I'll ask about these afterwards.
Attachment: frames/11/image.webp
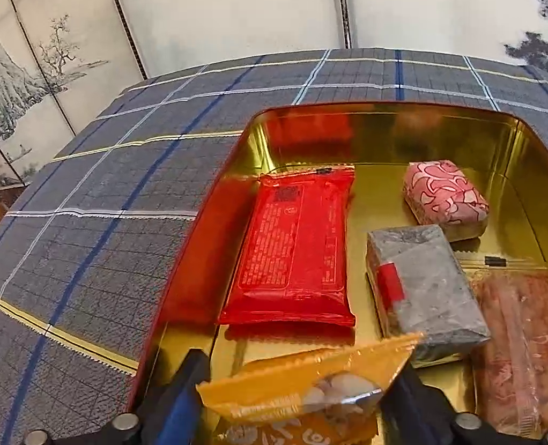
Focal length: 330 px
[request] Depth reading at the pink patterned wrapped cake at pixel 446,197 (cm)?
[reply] 15.3 centimeters
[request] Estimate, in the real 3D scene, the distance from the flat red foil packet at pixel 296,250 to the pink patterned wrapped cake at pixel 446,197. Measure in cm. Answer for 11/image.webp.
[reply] 8.3 centimeters
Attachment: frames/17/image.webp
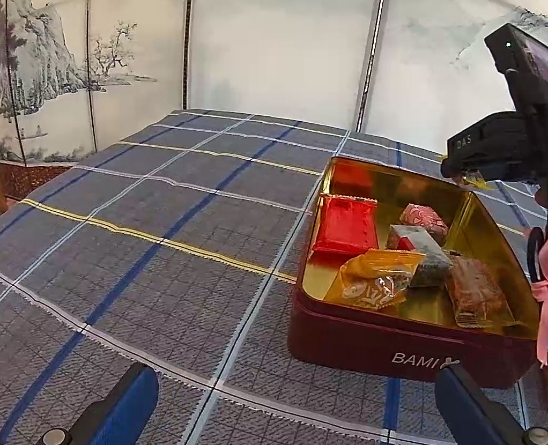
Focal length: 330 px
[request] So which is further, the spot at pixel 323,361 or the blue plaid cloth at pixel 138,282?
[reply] the blue plaid cloth at pixel 138,282
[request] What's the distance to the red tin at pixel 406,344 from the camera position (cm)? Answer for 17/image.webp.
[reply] 16.5 centimeters
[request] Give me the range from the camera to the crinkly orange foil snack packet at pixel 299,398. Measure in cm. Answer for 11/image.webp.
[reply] 8.4 centimeters
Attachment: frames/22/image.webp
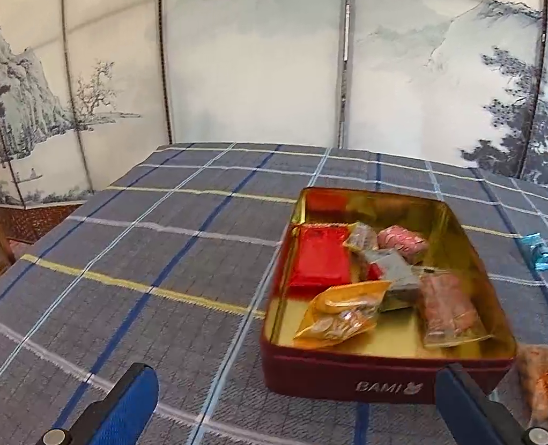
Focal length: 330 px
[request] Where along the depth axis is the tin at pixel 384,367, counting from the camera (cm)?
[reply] 17.4 centimeters
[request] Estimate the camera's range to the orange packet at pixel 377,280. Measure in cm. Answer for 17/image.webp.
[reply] 21.6 centimeters
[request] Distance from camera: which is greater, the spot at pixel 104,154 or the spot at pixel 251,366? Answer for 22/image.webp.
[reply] the spot at pixel 104,154
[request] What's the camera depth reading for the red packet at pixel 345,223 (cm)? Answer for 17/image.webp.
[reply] 31.0 centimeters
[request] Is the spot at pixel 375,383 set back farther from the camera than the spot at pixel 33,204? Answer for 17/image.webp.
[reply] nope
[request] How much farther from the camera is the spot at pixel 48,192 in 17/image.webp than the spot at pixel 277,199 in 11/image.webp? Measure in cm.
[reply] 17.3 centimeters
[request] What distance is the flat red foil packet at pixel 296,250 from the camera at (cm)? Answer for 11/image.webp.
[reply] 16.2 centimeters
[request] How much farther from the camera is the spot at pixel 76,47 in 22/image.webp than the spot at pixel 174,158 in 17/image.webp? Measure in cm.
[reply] 45.1 centimeters
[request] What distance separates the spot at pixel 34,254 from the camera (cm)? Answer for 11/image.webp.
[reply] 24.6 centimeters
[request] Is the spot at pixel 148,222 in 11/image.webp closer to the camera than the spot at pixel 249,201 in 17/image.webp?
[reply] yep
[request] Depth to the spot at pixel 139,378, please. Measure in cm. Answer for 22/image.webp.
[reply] 8.5 centimeters
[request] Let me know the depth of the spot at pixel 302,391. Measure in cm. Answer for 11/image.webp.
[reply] 8.5 centimeters
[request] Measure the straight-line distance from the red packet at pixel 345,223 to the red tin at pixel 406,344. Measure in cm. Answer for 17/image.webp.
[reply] 16.0 centimeters
